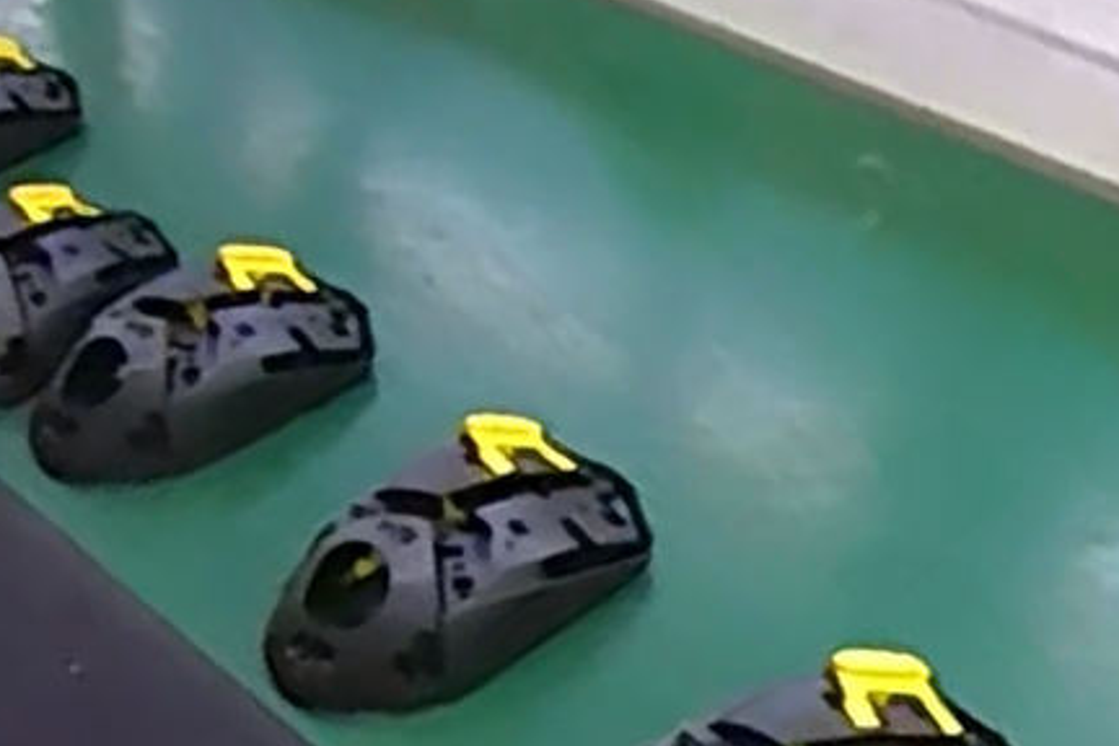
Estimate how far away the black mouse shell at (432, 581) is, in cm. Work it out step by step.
Edges: (284, 698), (601, 461)
Physical span ≈ 11.1 cm
Span in the image = √((601 - 284)² + (698 - 461)²) = 396 px
Focal length ≈ 1950 px
Distance from the camera = focal length × physical span / span in the image = 1950 × 11.1 / 396 = 54.7 cm
